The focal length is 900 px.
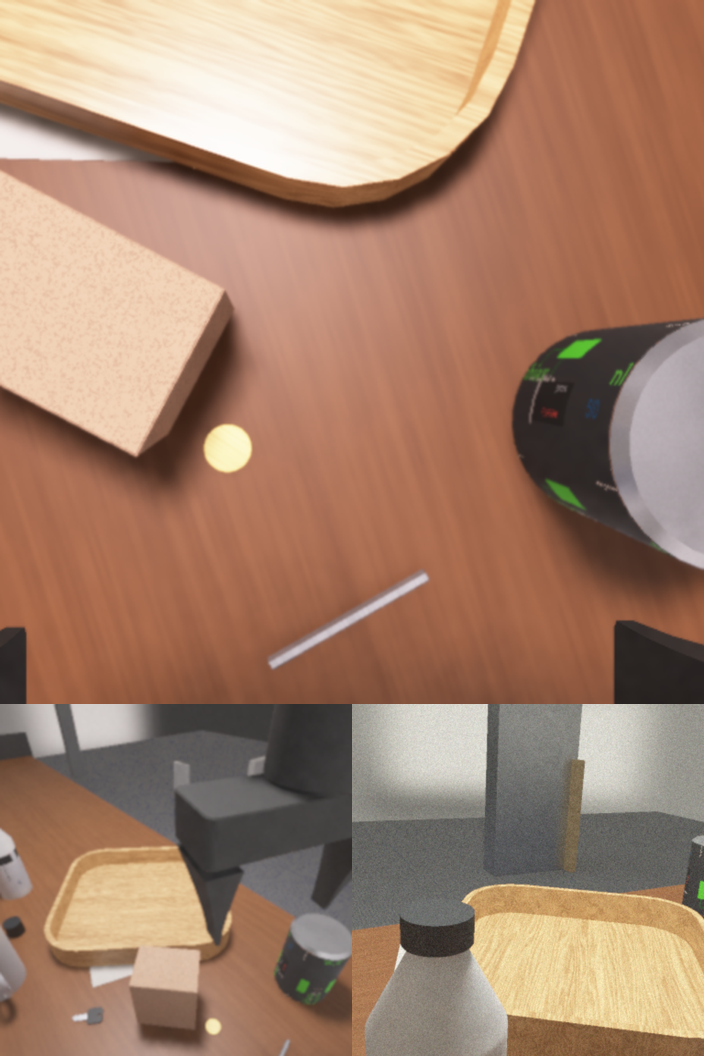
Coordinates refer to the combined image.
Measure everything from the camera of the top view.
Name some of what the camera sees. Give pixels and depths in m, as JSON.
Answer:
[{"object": "box", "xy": [72, 316], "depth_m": 0.262}, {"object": "coin", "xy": [227, 448], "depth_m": 0.355}, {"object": "can", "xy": [694, 437], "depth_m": 0.261}]

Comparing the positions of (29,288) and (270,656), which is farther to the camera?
(270,656)

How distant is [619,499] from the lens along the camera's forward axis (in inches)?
10.45

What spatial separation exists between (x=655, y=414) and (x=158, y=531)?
0.639 ft

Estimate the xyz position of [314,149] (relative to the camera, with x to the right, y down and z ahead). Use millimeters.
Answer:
(-15, -81, 358)

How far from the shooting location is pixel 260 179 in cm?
33.8

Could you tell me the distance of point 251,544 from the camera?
358 mm

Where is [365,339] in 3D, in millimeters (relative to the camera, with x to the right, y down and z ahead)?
(5, -5, 363)

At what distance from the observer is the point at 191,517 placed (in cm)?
35.5

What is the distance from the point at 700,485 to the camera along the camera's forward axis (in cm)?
26.1

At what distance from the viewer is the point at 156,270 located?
0.869 feet

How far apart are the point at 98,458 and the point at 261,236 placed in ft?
0.359

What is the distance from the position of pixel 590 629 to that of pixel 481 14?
25.1cm

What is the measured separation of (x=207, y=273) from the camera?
0.357 meters

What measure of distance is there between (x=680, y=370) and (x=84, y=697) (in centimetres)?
25.4

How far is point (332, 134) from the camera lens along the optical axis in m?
0.359
